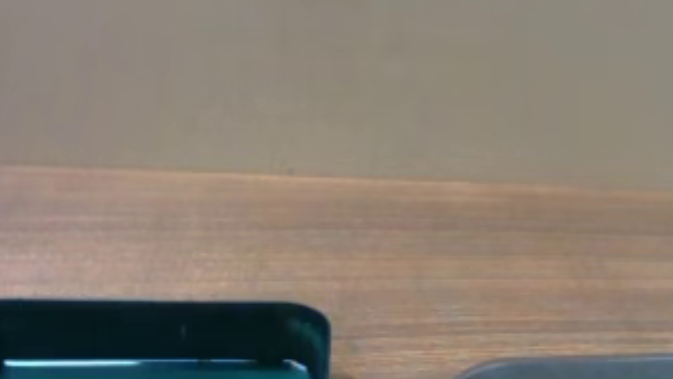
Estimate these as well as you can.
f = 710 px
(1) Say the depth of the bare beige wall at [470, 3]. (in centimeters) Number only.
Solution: 56
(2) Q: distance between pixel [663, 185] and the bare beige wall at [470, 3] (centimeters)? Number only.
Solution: 25
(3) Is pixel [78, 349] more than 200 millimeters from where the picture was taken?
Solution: yes
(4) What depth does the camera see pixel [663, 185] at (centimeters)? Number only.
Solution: 62
